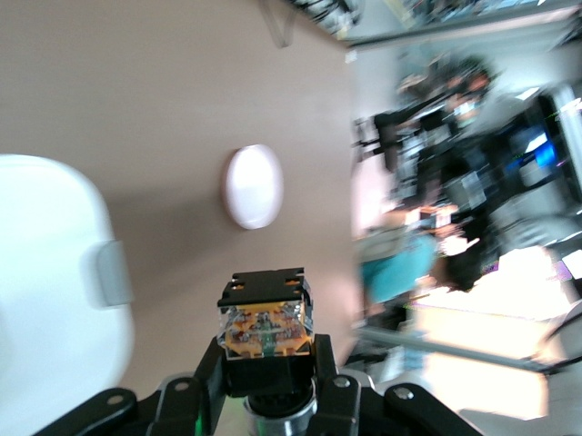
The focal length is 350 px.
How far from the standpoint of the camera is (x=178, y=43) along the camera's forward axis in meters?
0.580

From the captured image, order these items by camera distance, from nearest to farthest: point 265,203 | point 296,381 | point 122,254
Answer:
point 296,381, point 122,254, point 265,203

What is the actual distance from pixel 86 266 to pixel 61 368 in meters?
0.105

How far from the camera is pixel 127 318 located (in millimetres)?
453

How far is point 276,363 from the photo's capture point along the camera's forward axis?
0.445 feet

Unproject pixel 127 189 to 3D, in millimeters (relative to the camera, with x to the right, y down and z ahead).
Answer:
(-239, -47, 505)

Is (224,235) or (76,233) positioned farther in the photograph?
(224,235)

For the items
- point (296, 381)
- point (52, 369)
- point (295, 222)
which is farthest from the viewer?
point (295, 222)

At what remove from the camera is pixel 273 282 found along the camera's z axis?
16.3 centimetres

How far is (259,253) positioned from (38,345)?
1.680 ft

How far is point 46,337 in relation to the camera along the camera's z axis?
1.133 ft

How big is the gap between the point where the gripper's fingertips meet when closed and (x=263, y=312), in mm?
34

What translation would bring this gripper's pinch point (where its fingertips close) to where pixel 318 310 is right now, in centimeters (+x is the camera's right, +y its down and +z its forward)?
(9.1, 22.5, 98.1)

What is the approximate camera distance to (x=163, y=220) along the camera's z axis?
567mm

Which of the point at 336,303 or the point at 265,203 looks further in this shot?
the point at 336,303

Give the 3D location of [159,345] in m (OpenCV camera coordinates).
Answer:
(-0.217, 0.200, 0.567)

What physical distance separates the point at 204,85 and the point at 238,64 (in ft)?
0.411

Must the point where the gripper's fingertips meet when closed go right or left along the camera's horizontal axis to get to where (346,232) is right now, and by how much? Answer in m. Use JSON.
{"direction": "right", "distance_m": 0.213}

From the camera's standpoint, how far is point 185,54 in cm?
60.2

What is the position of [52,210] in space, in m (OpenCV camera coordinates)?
(-0.247, -0.012, 0.357)

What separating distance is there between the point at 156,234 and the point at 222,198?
17.2cm

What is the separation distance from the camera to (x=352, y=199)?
1.390 meters

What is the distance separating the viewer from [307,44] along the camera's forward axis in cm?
100.0

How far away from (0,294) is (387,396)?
350 mm

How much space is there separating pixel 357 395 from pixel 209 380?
0.053 meters

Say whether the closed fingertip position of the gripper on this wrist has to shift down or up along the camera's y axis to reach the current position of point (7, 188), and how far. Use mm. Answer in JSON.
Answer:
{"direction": "up", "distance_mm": 93}

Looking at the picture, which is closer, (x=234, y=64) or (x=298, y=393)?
(x=298, y=393)
